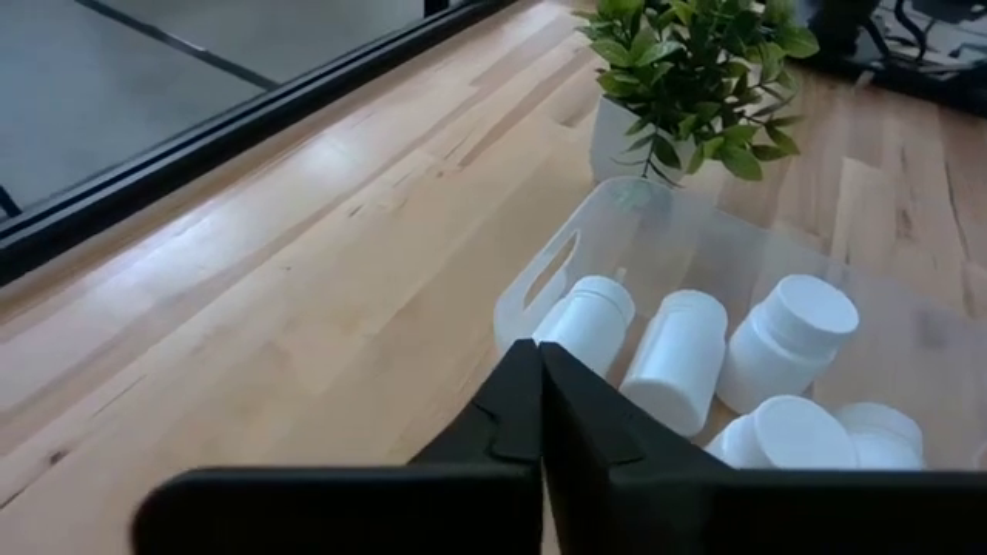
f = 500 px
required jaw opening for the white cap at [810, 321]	3.6 cm
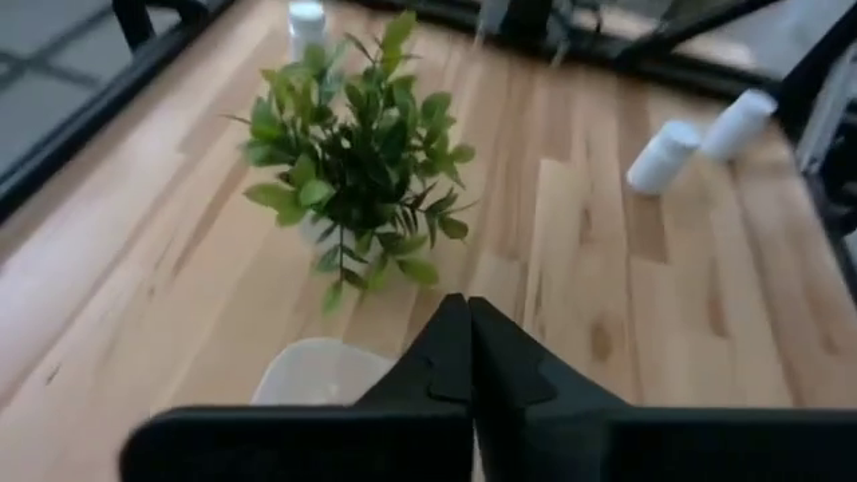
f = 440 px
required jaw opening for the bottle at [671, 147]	3.9 cm
